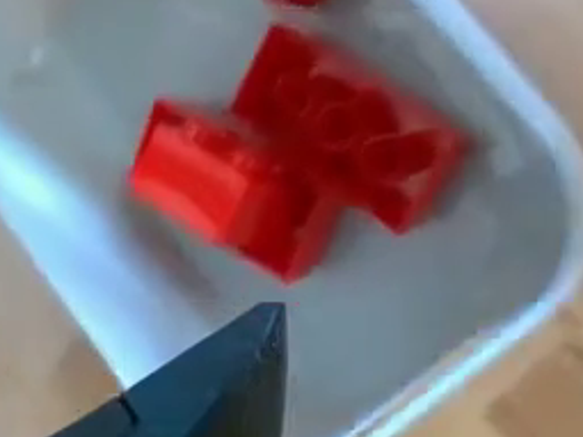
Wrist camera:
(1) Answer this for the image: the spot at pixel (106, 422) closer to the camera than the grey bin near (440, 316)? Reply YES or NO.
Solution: YES.
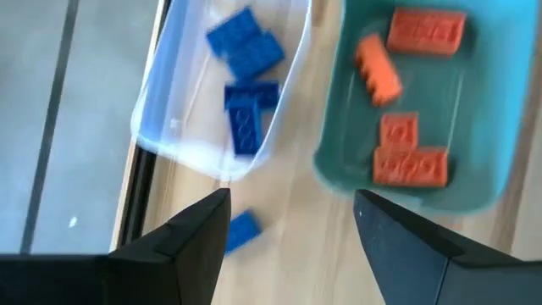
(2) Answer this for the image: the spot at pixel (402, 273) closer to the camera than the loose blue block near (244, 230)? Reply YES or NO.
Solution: YES.
